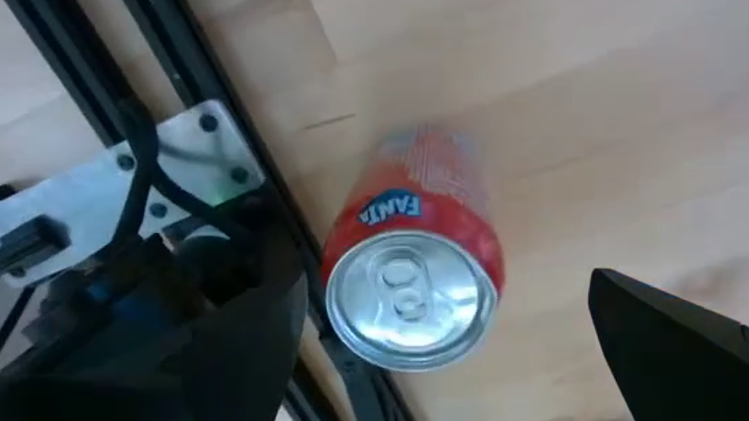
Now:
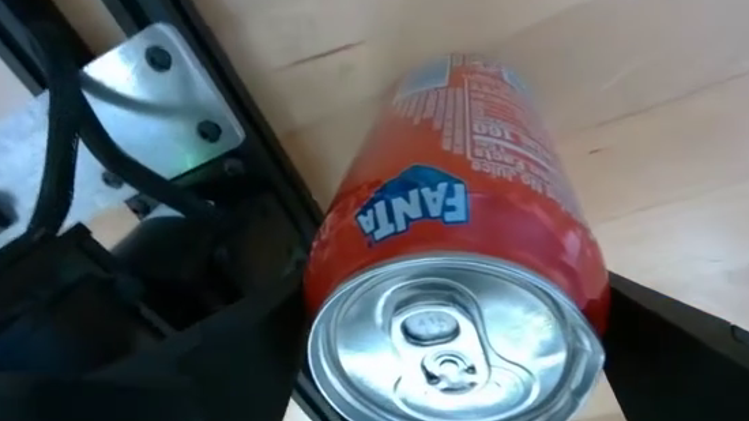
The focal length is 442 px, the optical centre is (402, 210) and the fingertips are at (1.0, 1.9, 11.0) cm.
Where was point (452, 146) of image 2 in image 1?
[414, 178]
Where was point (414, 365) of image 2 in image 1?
[389, 303]
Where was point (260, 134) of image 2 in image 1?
[274, 179]
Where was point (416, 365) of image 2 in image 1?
[389, 303]
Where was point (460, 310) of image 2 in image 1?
[415, 265]
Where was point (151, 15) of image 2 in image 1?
[206, 94]
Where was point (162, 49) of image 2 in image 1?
[212, 117]
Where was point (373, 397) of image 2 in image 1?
[363, 332]
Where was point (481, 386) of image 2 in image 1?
[427, 317]
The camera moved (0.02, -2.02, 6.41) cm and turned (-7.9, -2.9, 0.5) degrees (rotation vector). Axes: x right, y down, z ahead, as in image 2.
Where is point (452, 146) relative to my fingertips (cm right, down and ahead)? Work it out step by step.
In image 1: (414, 178)
Lens distortion: small
With the camera's turn undone = (414, 178) rotated by (7.9, 2.9, -0.5) degrees = (436, 115)
Shift in y = 115 − 146 = -31 px
Pixels from centre = 115 − 210 = -95 px
Depth = (focal length × move down − pixels from centre × move ahead) ÷ shift = (442 × (-2.02) − (-95) × 6.41) ÷ (-31) = (-892.84 − (-608.95)) ÷ (-31) = -283.89 ÷ (-31) = 9.2 cm
Right of the camera = (x − centre x) × depth ÷ focal length = (452 − 402) × 9.2 ÷ 442 = 1.0 cm
Down from the camera = (y − centre y) × depth ÷ focal length = (146 − 210) × 9.2 ÷ 442 = -1.3 cm
Offset = (right, down, depth) − fingertips = (1.0, -1.3, 9.2) − (1.0, 1.9, 11.0) = (0.0, -3.2, -1.8) cm
Would closing now pinch that exact spot? no
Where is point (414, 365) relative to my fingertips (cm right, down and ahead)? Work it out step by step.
In image 1: (389, 303)
Lens distortion: small
With the camera's turn undone = (389, 303) rotated by (7.9, 2.9, -0.5) degrees = (412, 241)
Shift in y = 241 − 365 = -124 px
Pixels from centre = 241 − 210 = 31 px
Depth = (focal length × move down − pixels from centre × move ahead) ÷ shift = (442 × (-2.02) − 31 × 6.41) ÷ (-124) = (-892.84 − 198.71) ÷ (-124) = -1091.55 ÷ (-124) = 8.8 cm
Right of the camera = (x − centre x) × depth ÷ focal length = (414 − 402) × 8.8 ÷ 442 = 0.2 cm
Down from the camera = (y − centre y) × depth ÷ focal length = (365 − 210) × 8.8 ÷ 442 = 3.1 cm
Offset = (right, down, depth) − fingertips = (0.2, 3.1, 8.8) − (1.0, 1.9, 11.0) = (-0.8, 1.2, -2.2) cm
Would closing now pinch that exact spot? yes
